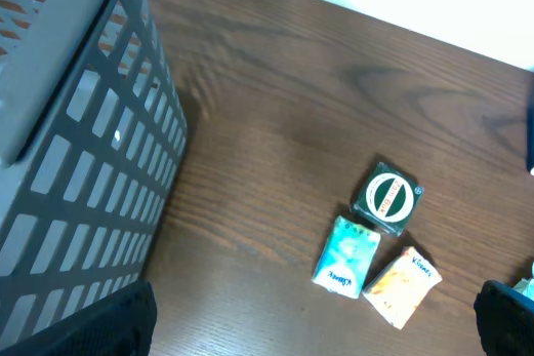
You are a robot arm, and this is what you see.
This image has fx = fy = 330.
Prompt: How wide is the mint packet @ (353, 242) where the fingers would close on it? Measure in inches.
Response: 2.0 inches

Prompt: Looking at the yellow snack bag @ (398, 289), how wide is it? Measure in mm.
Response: 52 millimeters

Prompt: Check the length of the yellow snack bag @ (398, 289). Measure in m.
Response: 0.075 meters

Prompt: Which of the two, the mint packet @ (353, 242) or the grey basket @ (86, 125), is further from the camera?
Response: The mint packet

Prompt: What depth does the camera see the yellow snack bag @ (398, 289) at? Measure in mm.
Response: 352 millimeters

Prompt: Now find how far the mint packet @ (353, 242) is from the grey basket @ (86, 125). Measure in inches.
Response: 10.4 inches

